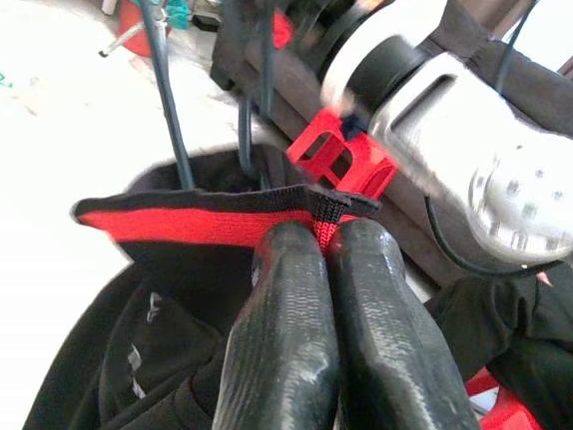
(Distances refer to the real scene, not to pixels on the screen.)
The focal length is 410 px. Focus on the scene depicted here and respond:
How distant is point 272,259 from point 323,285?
1.1 cm

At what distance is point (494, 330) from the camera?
34.88 inches

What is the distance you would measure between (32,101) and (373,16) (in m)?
1.193

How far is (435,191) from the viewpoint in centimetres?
20.0

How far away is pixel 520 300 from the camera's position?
86.5cm

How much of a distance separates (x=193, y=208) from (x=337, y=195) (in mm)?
47

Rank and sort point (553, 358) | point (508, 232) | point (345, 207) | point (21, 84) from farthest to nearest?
point (21, 84) → point (553, 358) → point (508, 232) → point (345, 207)

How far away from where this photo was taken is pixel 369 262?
6.9 centimetres

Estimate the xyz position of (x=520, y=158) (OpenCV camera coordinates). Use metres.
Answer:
(0.107, -0.026, 0.183)

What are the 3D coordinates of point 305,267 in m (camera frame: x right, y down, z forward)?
(0.003, 0.009, 0.068)

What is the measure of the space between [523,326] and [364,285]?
987 millimetres

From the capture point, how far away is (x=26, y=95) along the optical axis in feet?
3.647

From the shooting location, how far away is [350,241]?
76 mm

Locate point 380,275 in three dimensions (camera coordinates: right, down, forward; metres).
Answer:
(0.015, 0.010, 0.066)

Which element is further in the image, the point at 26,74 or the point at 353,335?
the point at 26,74

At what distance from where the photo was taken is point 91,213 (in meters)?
0.147

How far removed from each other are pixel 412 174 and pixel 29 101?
1.214 metres

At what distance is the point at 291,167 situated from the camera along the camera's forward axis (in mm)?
164

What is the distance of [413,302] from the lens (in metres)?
0.062

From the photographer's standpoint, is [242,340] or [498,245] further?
[498,245]

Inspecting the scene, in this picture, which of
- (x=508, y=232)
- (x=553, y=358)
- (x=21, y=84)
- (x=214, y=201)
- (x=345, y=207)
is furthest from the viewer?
(x=21, y=84)

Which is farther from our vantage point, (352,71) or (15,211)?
(15,211)

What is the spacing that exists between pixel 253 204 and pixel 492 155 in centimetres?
13.5
